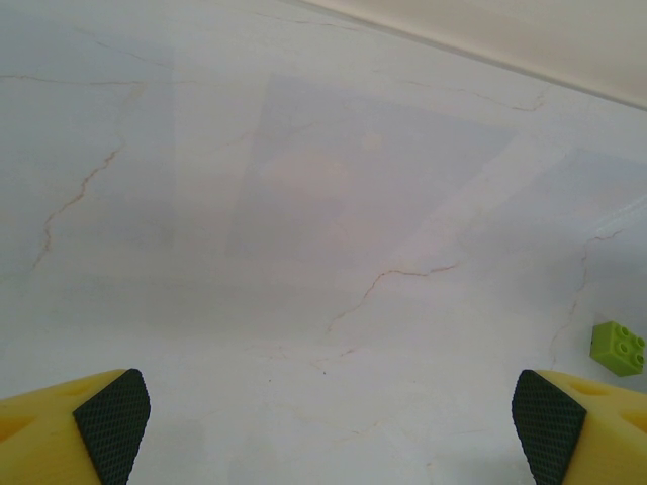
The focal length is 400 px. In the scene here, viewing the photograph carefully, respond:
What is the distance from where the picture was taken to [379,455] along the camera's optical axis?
241 mm

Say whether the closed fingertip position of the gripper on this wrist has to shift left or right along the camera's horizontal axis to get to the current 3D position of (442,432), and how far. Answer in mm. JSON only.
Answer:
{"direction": "right", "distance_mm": 76}

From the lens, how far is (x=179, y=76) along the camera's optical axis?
32.1 cm

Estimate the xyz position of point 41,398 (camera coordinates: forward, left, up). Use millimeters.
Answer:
(75, 54, -30)

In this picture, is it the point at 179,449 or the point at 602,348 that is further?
the point at 602,348

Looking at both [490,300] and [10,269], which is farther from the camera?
[490,300]

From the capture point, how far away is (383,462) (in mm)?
240

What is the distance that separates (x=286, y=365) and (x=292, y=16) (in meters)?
0.342

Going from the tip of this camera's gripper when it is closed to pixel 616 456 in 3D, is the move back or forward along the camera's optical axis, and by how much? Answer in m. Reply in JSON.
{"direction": "back", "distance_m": 0.031}

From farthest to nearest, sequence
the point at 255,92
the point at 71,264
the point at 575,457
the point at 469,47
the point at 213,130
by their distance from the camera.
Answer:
the point at 469,47
the point at 255,92
the point at 213,130
the point at 71,264
the point at 575,457

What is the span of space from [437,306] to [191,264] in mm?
181

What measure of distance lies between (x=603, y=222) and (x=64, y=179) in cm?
48.9

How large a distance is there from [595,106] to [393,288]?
435 millimetres

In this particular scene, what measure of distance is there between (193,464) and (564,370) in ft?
0.925

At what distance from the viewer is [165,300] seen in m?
0.241

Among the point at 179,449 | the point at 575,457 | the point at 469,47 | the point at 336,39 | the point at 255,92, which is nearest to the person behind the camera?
the point at 575,457

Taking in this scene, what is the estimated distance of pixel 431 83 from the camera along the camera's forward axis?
42.5 cm

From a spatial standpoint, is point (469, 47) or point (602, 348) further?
point (469, 47)

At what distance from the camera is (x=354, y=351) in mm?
266

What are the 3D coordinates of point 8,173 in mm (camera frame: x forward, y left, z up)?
(245, 197, 43)

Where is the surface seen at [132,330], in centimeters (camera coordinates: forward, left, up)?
(22.8, 11.0, -5.1)

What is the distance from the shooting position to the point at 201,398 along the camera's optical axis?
22.4 cm

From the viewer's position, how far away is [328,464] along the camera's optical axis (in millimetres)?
230

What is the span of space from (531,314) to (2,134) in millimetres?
408

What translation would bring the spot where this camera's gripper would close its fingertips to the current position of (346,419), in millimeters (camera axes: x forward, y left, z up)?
(151, -12, -75)

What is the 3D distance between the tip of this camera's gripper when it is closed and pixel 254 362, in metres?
0.160

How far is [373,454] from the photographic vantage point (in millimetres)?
240
